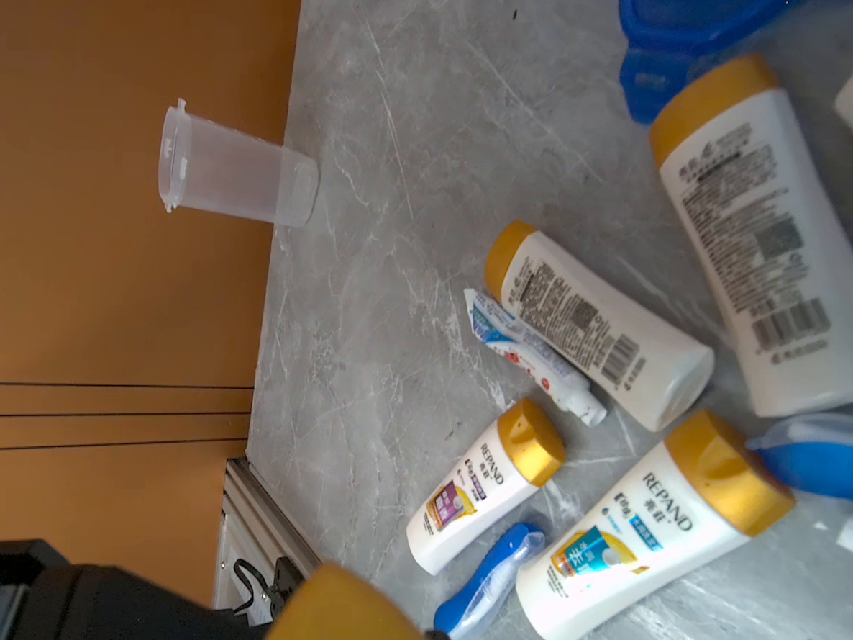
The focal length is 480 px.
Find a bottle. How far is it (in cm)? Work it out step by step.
Pixel: (818, 347)
Opposite edges: (692, 84), (841, 404)
Span in the image = √((841 - 692)² + (404 - 84)²) = 353 px
True span ≈ 11.9 cm
Depth = focal length · true span / span in the image = 480 · 11.9 / 353 = 16.2 cm
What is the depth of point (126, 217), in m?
0.561
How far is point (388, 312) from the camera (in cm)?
38.2
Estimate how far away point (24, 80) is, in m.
0.486
